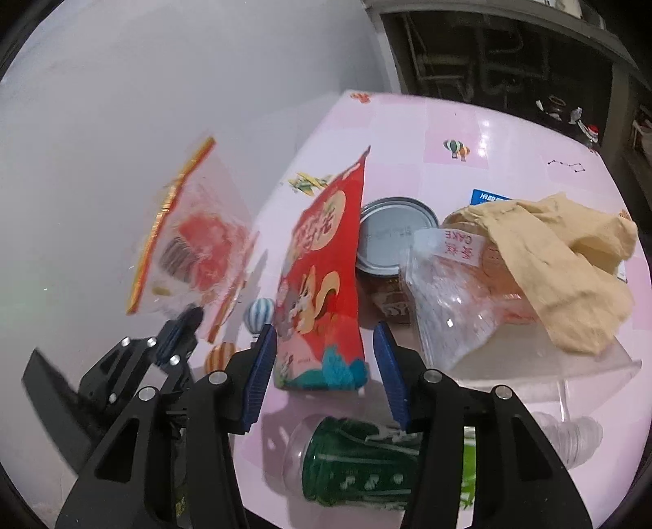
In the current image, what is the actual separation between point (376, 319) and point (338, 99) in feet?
2.002

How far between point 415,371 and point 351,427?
8.5cm

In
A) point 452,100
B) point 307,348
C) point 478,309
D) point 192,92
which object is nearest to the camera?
point 478,309

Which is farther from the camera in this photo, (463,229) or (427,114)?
(427,114)

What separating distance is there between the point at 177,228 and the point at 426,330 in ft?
0.532

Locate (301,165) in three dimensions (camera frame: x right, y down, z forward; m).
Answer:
(-0.035, -0.172, 0.393)

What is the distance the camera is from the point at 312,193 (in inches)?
13.57

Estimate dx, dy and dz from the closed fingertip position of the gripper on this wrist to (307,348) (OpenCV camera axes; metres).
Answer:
(-0.011, 0.015, 0.025)

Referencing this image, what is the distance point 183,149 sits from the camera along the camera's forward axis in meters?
0.270

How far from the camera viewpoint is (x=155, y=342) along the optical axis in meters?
0.158

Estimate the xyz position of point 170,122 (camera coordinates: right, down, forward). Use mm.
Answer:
(-195, -189, 239)

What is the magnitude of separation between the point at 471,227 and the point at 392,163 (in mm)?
241

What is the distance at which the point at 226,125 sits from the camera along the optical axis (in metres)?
0.318

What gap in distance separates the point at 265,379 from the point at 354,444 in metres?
0.078

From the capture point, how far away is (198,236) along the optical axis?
0.172 meters

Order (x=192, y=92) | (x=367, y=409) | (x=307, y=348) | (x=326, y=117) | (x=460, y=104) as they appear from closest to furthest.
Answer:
(x=307, y=348), (x=367, y=409), (x=192, y=92), (x=460, y=104), (x=326, y=117)

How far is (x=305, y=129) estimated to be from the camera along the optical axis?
481mm

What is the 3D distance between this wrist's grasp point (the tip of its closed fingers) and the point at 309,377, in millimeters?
37

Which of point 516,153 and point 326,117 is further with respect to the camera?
point 326,117

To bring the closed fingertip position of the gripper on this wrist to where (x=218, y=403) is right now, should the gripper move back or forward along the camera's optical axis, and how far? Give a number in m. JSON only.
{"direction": "back", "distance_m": 0.064}

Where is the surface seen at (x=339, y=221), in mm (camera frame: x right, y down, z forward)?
(11, -31, 167)

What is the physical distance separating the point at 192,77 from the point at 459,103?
47.4 cm

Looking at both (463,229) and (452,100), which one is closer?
(463,229)

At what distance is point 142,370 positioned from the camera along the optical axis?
0.483ft

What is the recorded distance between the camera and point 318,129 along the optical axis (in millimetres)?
451

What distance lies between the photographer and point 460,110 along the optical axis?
35.3 centimetres

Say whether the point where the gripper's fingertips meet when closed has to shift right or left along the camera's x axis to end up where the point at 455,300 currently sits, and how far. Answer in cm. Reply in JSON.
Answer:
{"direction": "right", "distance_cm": 6.3}
